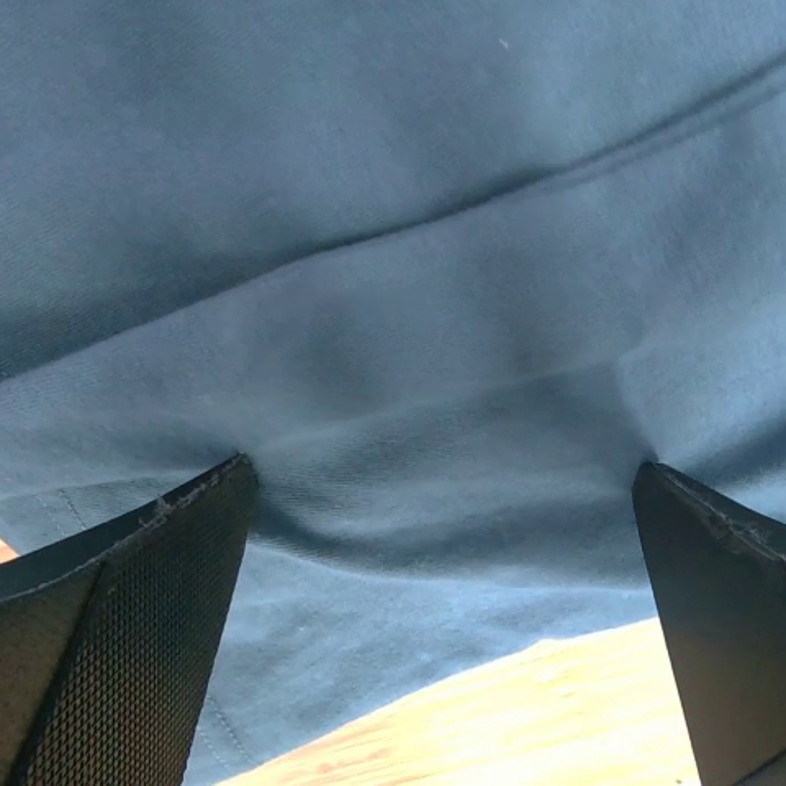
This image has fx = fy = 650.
Please check if the fingers are aligned to the blue-grey cloth located at column 456, row 261 within 2 cm.
A) No
B) Yes
A)
Along the line the hand is pointing, how far ahead of the fingertips does the blue-grey cloth located at column 456, row 261 lie in cm?
1.6 cm
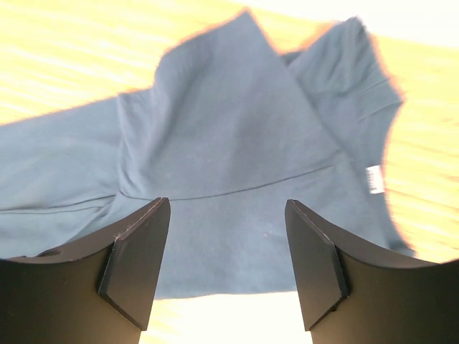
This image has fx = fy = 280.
Along the line the hand is pointing, how far ahead of the fingertips does the size label located at column 374, row 171 lie?
A) 44.4 cm
B) 9.0 cm
C) 26.1 cm
D) 15.4 cm
B)
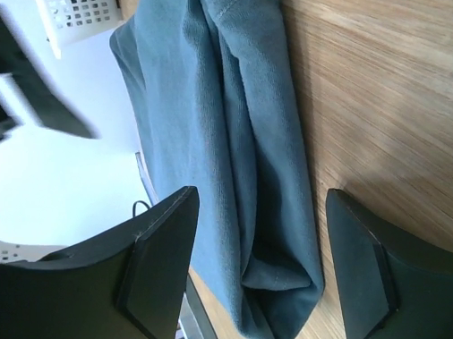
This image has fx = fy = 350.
Along the line the hand is pointing, how far ahead of the fingertips does the blue-grey cloth located at column 200, row 52 lie?
A) 16.4 cm
B) 2.6 cm
C) 8.9 cm
D) 4.8 cm
D)
